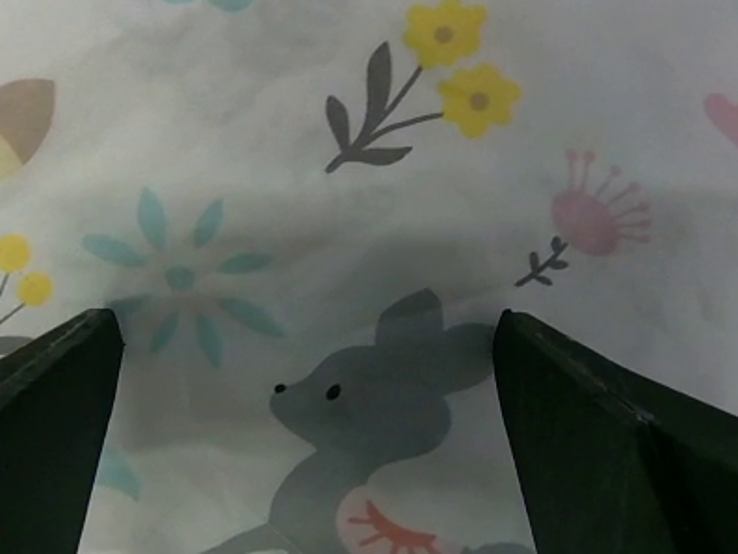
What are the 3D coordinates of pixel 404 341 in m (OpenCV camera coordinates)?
(0.007, 0.013, 0.154)

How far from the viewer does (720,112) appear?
14.5 centimetres

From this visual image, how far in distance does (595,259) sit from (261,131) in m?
0.07

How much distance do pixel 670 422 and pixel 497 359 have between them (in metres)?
0.06

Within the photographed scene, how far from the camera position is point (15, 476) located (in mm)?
98

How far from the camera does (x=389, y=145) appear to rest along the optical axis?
0.471 feet

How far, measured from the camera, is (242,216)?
146 mm

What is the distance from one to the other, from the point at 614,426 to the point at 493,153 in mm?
67

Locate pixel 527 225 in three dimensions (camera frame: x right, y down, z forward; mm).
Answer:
(31, -10, 148)

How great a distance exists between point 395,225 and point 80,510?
78 mm

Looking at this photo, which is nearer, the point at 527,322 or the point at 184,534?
the point at 527,322

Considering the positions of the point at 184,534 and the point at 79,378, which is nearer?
the point at 79,378

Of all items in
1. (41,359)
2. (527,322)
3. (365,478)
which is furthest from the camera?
(365,478)

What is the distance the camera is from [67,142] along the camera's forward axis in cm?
14.1

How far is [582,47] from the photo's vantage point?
140 millimetres

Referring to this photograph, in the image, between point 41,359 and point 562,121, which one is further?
point 562,121

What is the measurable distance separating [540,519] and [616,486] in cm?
3.4

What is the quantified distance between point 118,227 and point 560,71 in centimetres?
9.3

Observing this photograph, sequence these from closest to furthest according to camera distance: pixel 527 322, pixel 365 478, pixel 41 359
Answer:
pixel 41 359
pixel 527 322
pixel 365 478

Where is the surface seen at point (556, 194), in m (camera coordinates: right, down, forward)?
(0.037, -0.017, 0.147)

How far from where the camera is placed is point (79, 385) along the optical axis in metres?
0.12

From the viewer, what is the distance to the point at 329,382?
0.510 ft

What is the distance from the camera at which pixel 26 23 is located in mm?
135
